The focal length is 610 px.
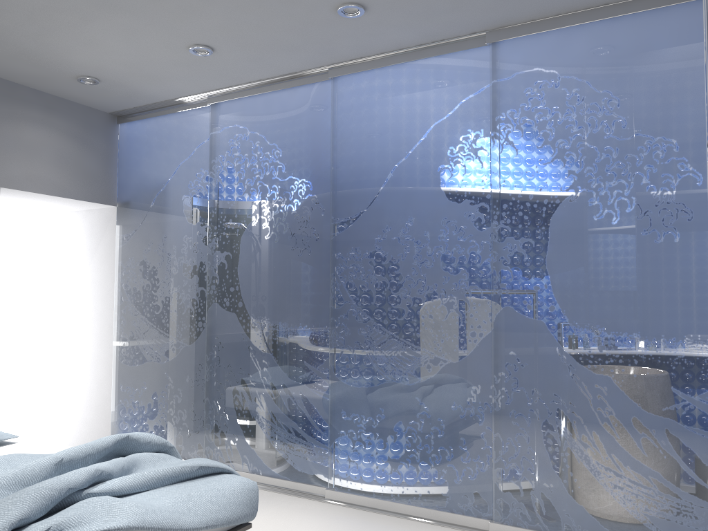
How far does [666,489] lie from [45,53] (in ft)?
13.7

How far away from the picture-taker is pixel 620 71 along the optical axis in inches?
120

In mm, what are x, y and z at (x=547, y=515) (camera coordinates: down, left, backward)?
(1275, -986, -3127)

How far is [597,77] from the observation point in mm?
3110

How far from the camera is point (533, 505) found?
125 inches

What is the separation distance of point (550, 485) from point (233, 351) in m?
2.23

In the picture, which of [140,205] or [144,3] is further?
[140,205]

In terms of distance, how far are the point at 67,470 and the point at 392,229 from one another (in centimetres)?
210

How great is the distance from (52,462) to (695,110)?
129 inches

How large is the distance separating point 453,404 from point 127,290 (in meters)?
2.83

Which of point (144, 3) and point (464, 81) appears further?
point (464, 81)

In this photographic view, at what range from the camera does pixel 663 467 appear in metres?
2.87

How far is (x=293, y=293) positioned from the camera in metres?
4.05

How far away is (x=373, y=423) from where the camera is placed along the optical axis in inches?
145

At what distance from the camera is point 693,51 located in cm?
290

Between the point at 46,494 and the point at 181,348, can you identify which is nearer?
the point at 46,494

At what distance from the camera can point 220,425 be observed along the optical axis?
4.30 m

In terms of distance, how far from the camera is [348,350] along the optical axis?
379 centimetres

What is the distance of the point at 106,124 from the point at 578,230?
12.3 feet

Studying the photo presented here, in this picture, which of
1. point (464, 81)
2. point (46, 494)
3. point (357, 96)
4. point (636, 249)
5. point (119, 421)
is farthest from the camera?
point (119, 421)

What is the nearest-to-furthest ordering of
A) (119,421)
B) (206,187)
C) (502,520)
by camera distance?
(502,520), (206,187), (119,421)

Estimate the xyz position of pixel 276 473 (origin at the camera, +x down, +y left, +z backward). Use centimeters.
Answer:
(137, 51, -404)

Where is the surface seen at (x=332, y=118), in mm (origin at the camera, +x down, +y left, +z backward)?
(-942, 135, -3930)
